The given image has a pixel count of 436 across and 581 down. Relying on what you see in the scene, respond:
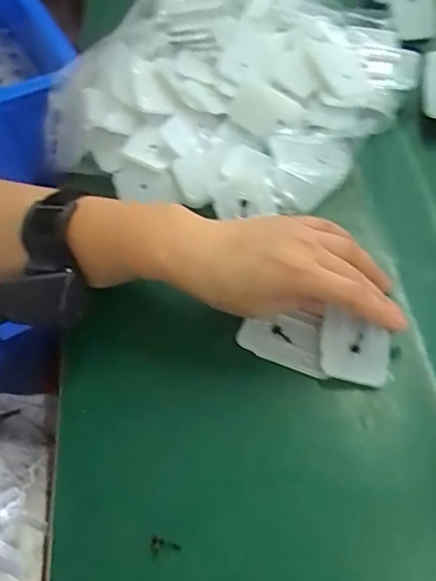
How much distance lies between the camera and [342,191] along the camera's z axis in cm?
42.9

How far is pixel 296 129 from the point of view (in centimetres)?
43.2

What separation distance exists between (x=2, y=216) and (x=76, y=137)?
0.106 metres

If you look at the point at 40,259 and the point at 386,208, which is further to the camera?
the point at 386,208

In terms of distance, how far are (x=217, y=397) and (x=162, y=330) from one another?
6.0cm

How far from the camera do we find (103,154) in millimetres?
432

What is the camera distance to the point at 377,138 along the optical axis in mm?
411

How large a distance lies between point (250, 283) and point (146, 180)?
162mm

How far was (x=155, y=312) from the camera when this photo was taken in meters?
0.364

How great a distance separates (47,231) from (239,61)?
0.246m

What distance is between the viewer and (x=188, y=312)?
36.1 cm

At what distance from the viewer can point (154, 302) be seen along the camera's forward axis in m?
0.363

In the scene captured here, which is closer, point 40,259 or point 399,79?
point 40,259

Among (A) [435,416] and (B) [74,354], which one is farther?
(B) [74,354]

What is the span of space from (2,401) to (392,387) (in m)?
0.333

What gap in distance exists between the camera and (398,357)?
35.5cm

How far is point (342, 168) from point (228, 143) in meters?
0.096

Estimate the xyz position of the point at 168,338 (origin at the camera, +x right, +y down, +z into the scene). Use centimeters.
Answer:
(-3.4, 3.4, 36.7)

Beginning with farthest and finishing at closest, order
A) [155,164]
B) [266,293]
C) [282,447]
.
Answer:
[155,164], [282,447], [266,293]

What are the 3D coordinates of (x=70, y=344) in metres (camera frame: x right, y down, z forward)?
(-0.104, 0.038, 0.369)

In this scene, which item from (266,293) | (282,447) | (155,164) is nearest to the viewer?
(266,293)

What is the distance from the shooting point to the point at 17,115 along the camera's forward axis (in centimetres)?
51.9

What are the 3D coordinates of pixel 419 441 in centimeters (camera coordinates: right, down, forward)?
(12.3, 9.2, 31.9)
